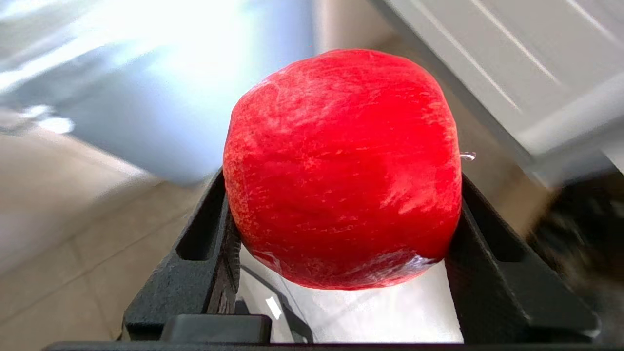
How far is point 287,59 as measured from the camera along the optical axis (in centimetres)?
83.8

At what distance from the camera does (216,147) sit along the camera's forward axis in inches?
38.96

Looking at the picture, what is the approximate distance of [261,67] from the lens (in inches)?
31.71

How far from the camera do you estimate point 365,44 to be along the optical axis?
1.172 metres

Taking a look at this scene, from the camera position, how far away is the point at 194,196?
46.67 inches

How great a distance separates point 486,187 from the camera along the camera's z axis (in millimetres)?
1111

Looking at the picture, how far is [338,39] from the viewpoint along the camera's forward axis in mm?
1026

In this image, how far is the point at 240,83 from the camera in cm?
80.6
